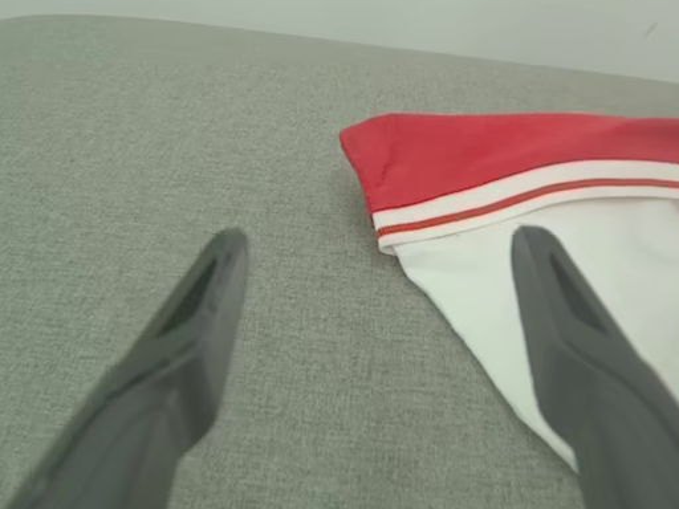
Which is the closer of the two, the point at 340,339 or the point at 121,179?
the point at 340,339

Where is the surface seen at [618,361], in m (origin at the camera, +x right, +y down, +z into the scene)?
(0.034, 0.013, 0.076)

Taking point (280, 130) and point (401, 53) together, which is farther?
point (401, 53)

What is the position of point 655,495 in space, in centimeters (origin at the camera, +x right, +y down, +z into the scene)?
(3.2, 2.4, 6.3)

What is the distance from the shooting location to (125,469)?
72 millimetres

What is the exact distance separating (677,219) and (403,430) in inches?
5.35

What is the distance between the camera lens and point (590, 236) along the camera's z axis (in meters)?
0.24

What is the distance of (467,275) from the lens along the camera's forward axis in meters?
0.25

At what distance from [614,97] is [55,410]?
378 millimetres

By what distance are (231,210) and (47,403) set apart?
10.9cm

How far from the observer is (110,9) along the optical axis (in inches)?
25.51

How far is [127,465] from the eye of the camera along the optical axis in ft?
0.24

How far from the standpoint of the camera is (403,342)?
0.762ft

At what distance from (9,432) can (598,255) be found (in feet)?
0.69

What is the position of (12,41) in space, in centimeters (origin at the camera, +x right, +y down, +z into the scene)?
(-22.6, -14.8, 44.6)

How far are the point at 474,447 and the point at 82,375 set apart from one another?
130 millimetres

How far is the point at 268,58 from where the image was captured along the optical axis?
42.4 cm

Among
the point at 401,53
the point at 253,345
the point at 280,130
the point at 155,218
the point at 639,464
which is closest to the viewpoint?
the point at 639,464

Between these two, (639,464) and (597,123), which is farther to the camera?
(597,123)

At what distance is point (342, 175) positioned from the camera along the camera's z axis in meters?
0.30

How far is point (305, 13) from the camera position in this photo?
2.089 ft

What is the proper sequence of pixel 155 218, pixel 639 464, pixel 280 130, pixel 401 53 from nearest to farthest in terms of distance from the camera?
pixel 639 464
pixel 155 218
pixel 280 130
pixel 401 53

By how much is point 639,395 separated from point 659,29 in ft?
2.17
